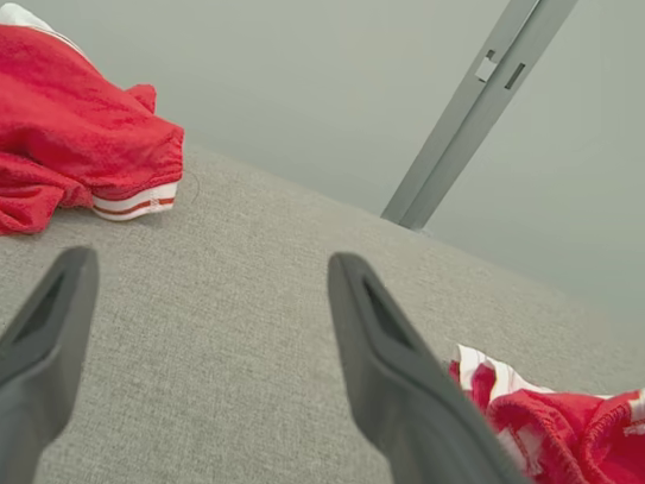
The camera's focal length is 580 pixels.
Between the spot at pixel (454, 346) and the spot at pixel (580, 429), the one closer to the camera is the spot at pixel (580, 429).
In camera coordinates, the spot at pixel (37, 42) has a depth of 11.9 inches.
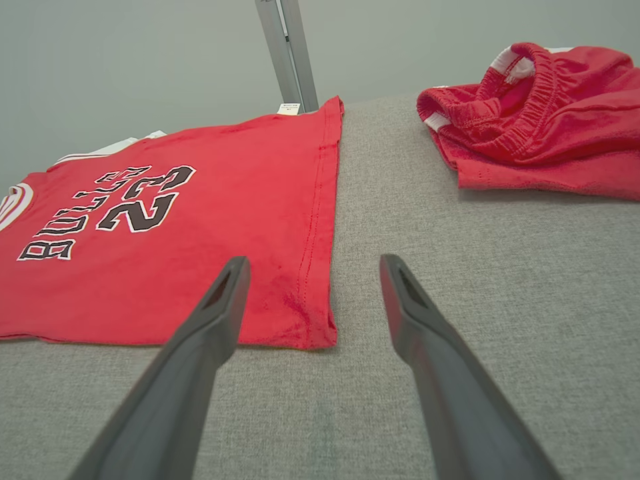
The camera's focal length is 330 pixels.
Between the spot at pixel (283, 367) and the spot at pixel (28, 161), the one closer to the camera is the spot at pixel (283, 367).
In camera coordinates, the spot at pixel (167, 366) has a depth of 2.5 inches.
